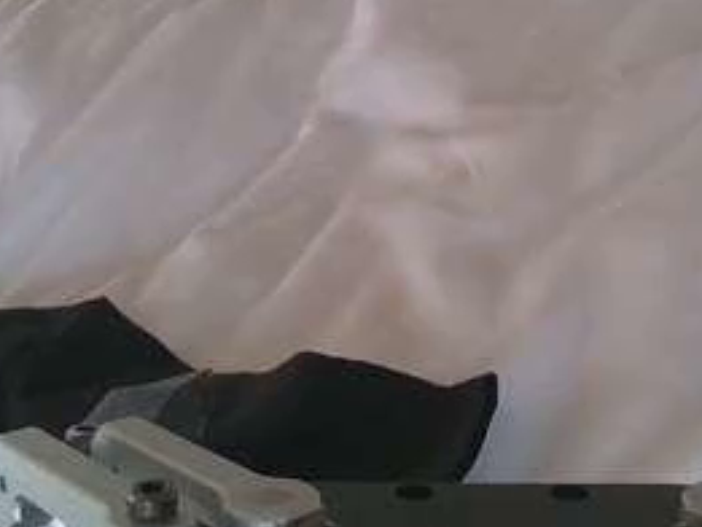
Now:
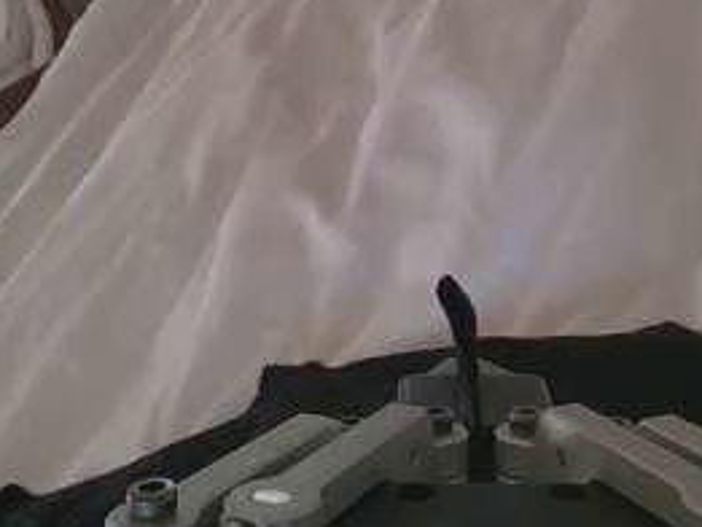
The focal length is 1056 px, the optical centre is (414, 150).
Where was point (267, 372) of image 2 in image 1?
out of view
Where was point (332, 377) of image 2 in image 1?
out of view
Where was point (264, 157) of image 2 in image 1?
out of view
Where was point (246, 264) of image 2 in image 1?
out of view
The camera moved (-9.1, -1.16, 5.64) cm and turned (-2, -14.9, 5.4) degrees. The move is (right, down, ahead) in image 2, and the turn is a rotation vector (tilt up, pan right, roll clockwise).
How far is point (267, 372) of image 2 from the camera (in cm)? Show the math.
In image 1: out of view, so can't triangulate
Estimated depth ≈ 45.3 cm
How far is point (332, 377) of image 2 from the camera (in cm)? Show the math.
In image 1: out of view, so can't triangulate
Estimated depth ≈ 43.0 cm
